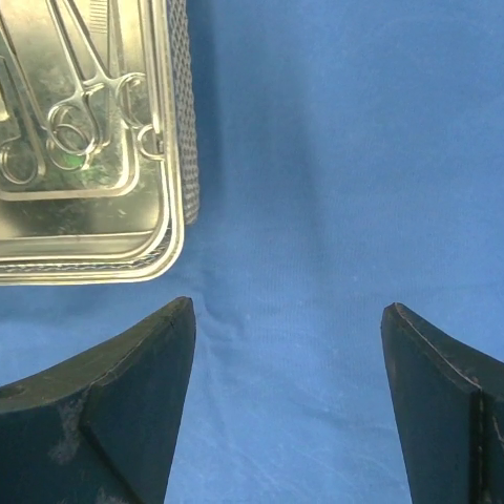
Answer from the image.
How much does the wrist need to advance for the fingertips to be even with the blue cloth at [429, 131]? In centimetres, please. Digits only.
14
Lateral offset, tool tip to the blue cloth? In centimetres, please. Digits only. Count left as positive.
-8
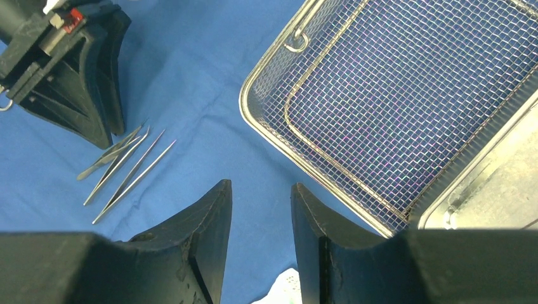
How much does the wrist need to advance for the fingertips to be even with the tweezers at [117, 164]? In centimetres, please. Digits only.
10
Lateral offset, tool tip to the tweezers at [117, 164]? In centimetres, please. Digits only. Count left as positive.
16
